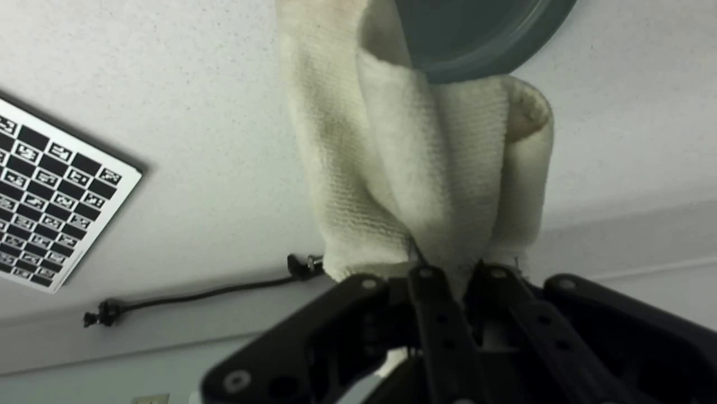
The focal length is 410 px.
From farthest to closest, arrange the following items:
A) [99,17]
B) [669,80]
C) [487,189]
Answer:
1. [669,80]
2. [99,17]
3. [487,189]

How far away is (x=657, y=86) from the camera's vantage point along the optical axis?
479mm

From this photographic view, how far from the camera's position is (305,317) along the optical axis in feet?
0.34

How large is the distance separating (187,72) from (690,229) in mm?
707

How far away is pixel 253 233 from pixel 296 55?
1.850ft

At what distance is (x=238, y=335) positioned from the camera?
721mm

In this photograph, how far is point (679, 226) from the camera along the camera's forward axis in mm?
602

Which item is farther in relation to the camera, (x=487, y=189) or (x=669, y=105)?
(x=669, y=105)

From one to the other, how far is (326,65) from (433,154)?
54 millimetres

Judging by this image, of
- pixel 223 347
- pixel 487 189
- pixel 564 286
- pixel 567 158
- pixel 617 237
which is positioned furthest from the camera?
pixel 223 347

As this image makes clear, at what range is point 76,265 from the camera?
0.75 m

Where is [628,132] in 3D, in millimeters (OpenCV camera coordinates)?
(348, -93, 530)

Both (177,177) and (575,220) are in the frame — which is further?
(575,220)

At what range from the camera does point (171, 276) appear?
2.582ft

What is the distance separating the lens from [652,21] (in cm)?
42.2

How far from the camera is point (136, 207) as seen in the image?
63.7 cm

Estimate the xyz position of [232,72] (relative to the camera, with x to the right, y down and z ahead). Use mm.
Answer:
(-143, -148, 462)

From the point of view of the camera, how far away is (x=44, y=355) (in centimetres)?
84.7

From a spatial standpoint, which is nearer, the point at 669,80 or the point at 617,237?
the point at 669,80

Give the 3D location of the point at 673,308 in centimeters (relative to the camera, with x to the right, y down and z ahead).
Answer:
(40.8, 13.6, 53.5)

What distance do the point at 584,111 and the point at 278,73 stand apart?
372mm

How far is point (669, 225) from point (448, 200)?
0.63 metres

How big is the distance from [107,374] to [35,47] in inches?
23.12
